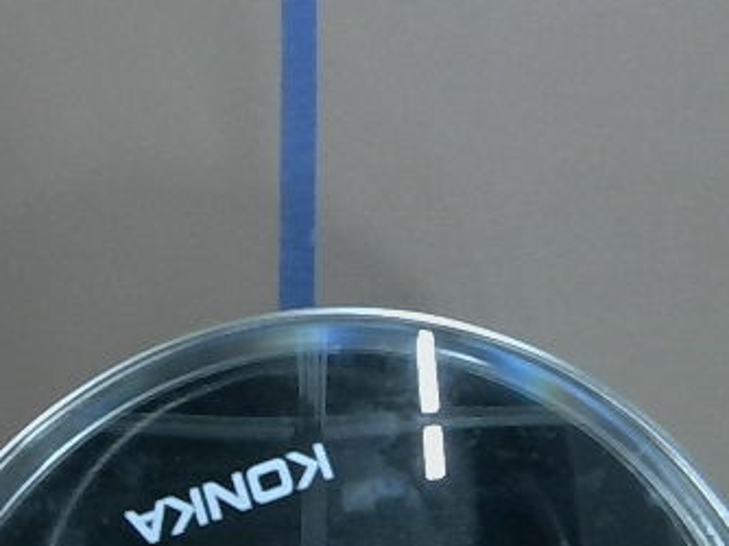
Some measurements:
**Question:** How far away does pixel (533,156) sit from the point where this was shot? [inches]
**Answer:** 11.6in

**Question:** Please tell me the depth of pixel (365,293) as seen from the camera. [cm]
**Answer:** 28.7cm

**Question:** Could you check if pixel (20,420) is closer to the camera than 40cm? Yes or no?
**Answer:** yes

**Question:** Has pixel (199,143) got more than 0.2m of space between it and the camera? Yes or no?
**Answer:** yes

